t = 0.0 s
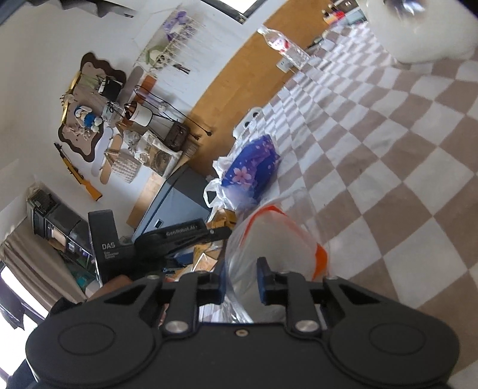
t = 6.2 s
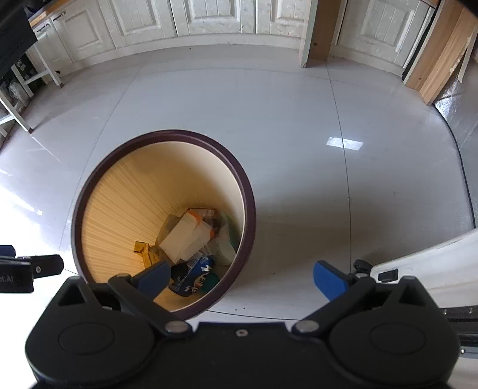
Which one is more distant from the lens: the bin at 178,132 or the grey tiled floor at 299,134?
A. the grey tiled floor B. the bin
A
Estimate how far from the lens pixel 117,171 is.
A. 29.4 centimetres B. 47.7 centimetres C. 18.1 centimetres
A
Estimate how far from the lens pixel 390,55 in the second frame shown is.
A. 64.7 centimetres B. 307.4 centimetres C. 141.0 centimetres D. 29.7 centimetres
A
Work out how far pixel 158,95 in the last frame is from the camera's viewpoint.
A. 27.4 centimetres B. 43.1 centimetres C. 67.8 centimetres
C
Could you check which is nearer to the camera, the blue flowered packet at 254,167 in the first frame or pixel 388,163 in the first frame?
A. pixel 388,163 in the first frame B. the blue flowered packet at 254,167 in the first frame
A
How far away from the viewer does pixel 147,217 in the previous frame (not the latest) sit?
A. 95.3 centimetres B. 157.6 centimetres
B
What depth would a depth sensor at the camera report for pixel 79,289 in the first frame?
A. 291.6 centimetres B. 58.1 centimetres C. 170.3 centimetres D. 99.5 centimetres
C
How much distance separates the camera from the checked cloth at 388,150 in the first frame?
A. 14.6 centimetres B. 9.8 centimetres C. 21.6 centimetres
A
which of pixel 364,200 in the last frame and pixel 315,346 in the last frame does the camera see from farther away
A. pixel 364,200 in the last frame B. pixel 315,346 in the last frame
A
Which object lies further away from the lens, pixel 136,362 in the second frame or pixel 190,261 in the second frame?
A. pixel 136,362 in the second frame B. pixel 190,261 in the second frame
B
